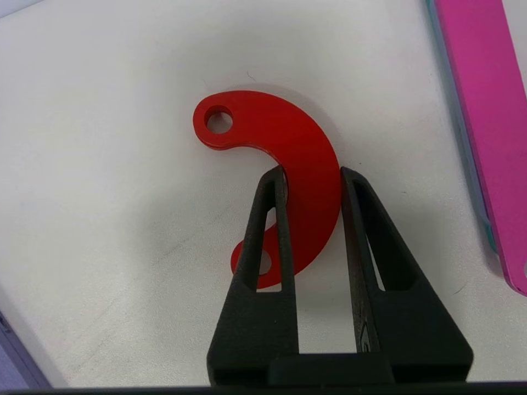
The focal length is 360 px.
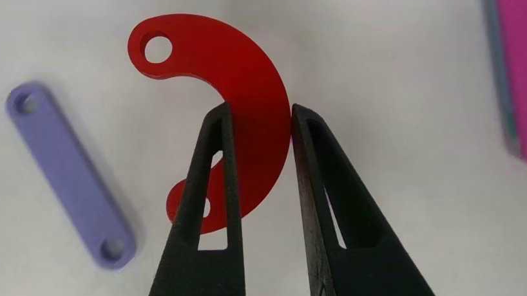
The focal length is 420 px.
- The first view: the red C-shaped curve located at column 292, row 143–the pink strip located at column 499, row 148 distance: 2.7in
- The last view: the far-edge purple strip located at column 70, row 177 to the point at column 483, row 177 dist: 6.7in
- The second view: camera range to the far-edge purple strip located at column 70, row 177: 6.8in
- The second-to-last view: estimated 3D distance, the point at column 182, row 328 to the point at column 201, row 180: 2.1in
